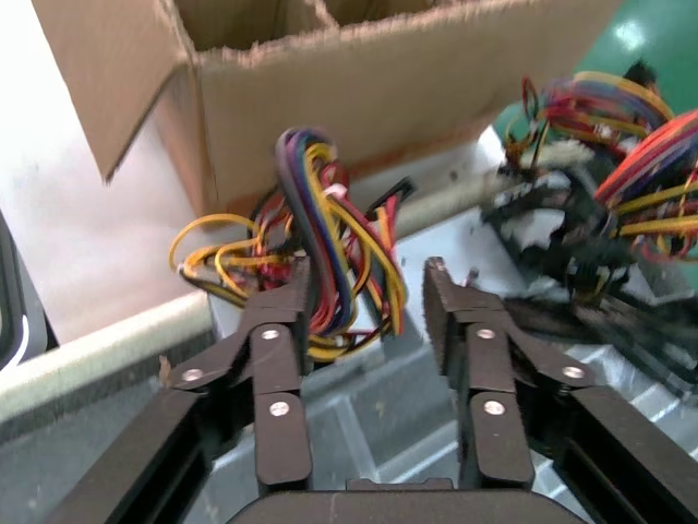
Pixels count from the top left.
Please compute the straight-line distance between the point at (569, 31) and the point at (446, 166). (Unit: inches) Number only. 9.0
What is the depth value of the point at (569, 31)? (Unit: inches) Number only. 15.6
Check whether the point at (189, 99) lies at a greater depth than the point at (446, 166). no
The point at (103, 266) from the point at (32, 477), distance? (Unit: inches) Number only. 8.1
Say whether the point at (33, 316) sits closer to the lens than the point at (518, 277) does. no
